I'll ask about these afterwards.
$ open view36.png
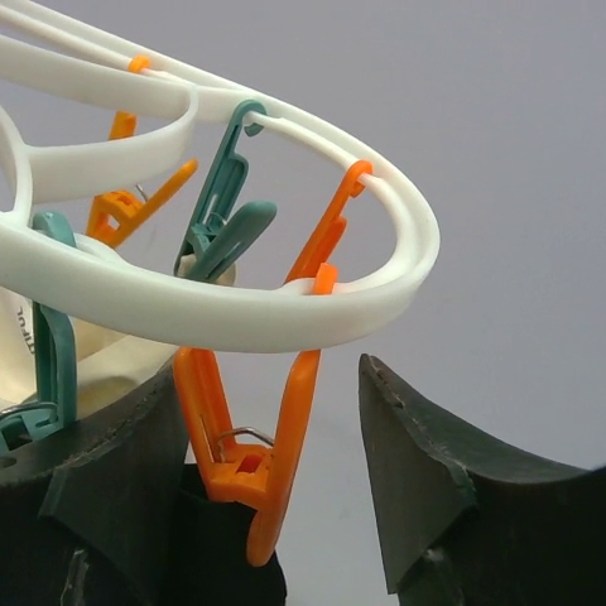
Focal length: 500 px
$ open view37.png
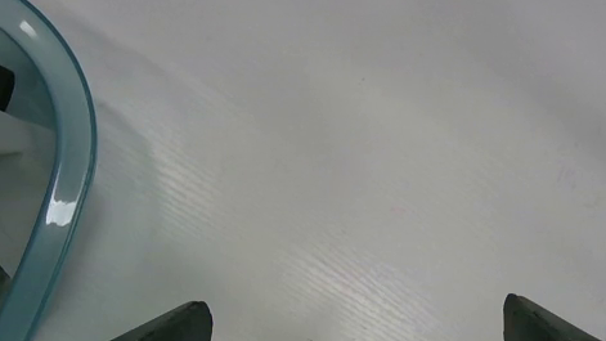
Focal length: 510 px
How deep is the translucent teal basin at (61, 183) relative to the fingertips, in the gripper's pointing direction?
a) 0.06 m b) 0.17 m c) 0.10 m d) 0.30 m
a
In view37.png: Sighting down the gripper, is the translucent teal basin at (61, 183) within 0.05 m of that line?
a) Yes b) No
b
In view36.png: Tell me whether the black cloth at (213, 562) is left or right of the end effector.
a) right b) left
b
